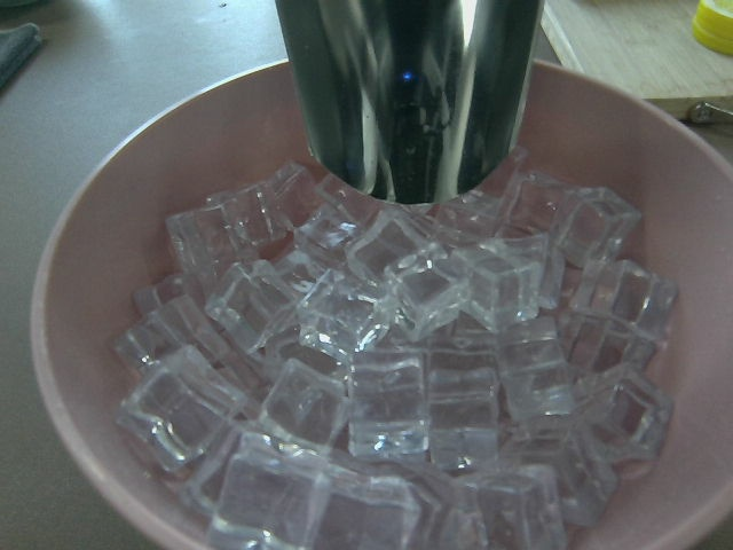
The range offset of point (x=685, y=214) beyond point (x=306, y=115) is 3.4 cm.
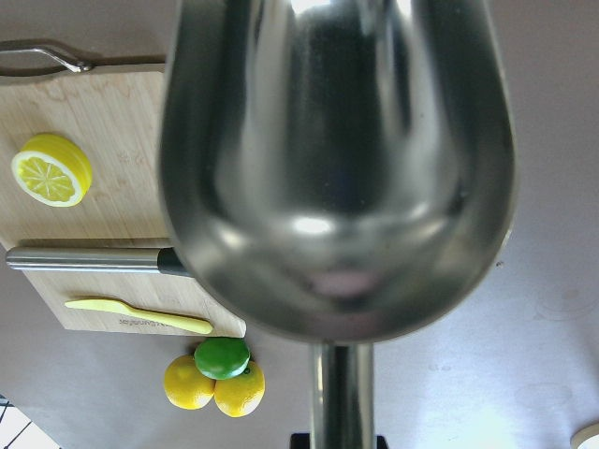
The range offset of point (x=162, y=418) beyond point (x=546, y=389) is 18.7 cm.
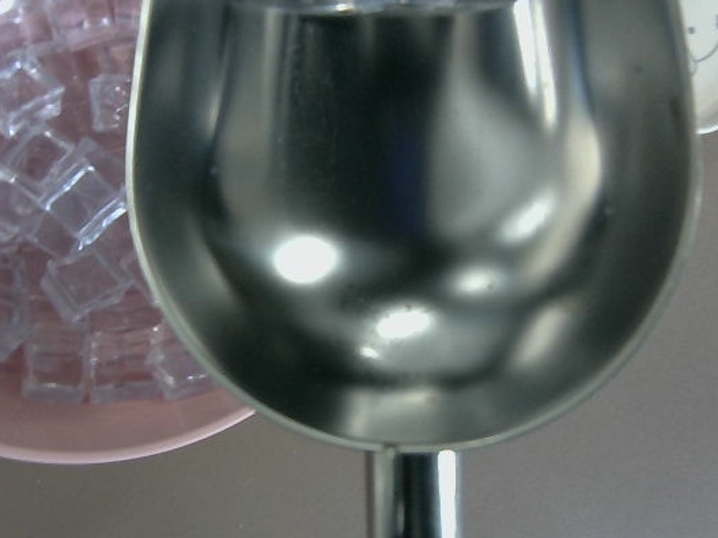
The range offset of point (x=61, y=117) beyond point (x=389, y=273) is 9.5 cm.
